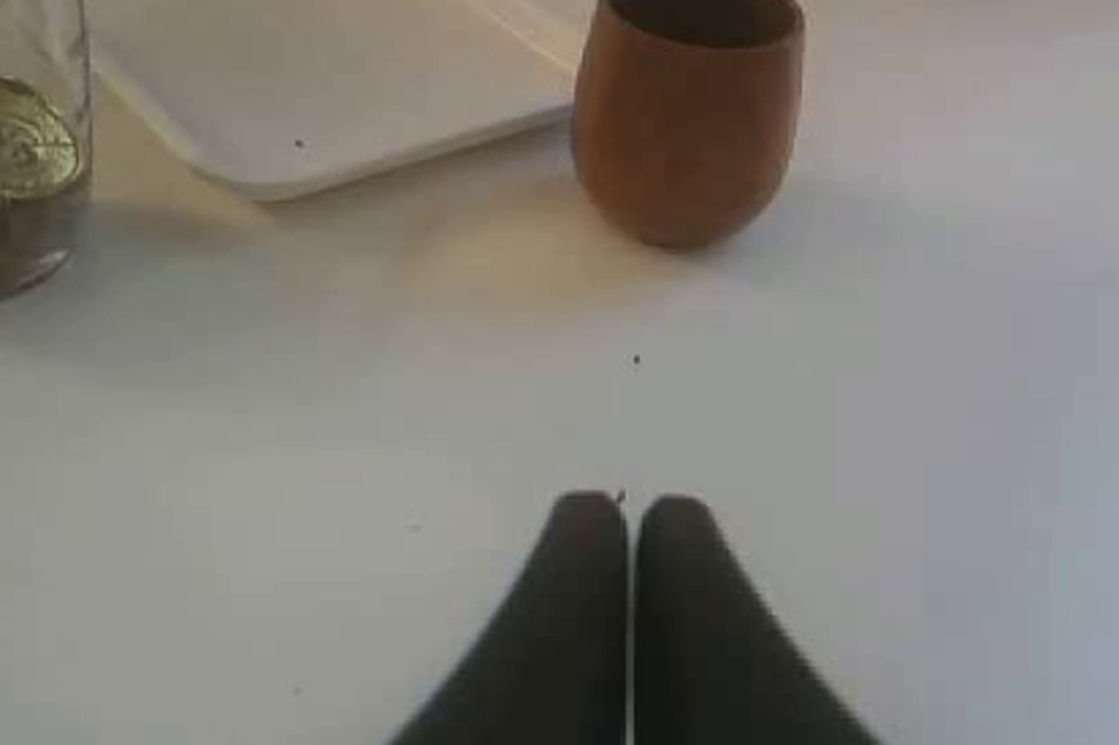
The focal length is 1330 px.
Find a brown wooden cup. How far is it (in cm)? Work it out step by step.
Position in the image: (689, 77)
Edges: (579, 88), (796, 125)
Size in pixels = √((796 - 579)² + (125 - 88)²) = 220 px
True size ≈ 7.0 cm
Distance from the camera = focal length × true size / size in pixels = 1330 × 7.0 / 220 = 42.3 cm
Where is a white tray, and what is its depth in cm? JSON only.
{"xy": [291, 33], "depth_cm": 53.8}
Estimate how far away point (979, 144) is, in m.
0.532
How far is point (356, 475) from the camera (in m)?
0.344
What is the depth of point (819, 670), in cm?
31.0
